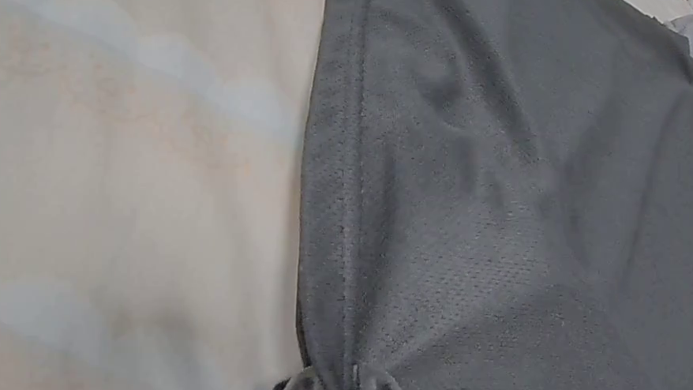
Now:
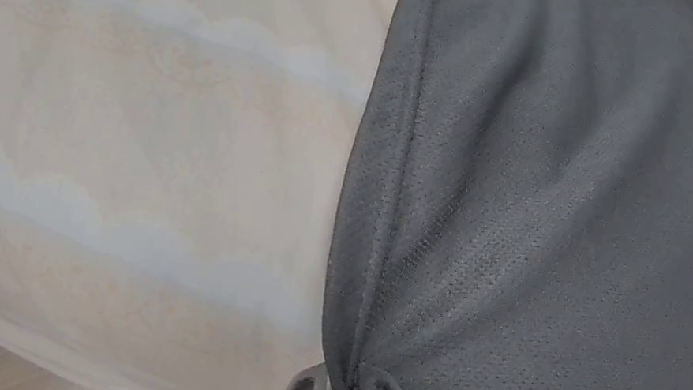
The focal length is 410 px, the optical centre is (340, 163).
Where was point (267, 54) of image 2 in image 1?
[117, 41]
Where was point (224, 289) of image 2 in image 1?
[25, 320]
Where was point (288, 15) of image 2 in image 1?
out of view
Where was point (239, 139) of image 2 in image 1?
[61, 141]
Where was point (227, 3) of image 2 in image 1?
out of view
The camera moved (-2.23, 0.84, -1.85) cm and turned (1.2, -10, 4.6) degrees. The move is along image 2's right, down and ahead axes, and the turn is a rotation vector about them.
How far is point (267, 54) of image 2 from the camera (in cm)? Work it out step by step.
Same point in image 1: (117, 41)
Lens distortion: too large to triangulate
Depth: about 13.5 cm
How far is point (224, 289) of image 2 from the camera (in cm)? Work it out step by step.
Same point in image 1: (25, 320)
Lens distortion: too large to triangulate
Depth: about 10.0 cm
